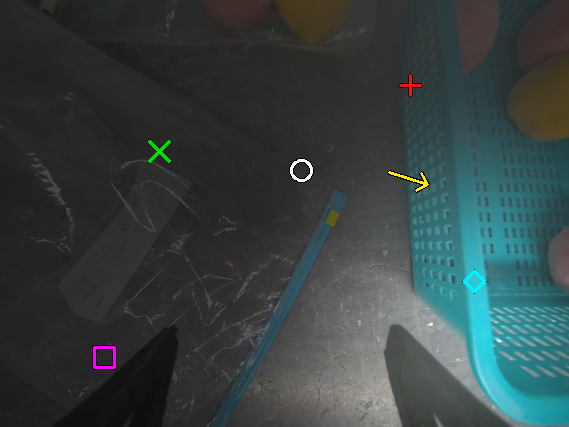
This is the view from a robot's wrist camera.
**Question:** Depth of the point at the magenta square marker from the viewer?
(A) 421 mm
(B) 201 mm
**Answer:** (B) 201 mm

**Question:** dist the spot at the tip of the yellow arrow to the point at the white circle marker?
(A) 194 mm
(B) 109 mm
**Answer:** (B) 109 mm

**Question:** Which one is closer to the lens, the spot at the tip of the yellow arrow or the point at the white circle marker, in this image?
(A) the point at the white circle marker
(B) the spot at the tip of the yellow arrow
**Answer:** (B) the spot at the tip of the yellow arrow

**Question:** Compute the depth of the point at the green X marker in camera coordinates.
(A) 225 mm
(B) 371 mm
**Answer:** (A) 225 mm

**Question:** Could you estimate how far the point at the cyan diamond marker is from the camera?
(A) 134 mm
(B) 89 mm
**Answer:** (A) 134 mm

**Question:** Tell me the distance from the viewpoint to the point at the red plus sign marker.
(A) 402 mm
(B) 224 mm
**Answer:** (B) 224 mm

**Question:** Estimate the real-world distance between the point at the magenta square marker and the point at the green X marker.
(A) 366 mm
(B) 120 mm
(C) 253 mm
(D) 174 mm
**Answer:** (D) 174 mm

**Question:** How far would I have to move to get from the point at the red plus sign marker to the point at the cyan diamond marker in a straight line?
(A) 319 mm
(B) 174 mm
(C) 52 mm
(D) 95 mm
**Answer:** (B) 174 mm

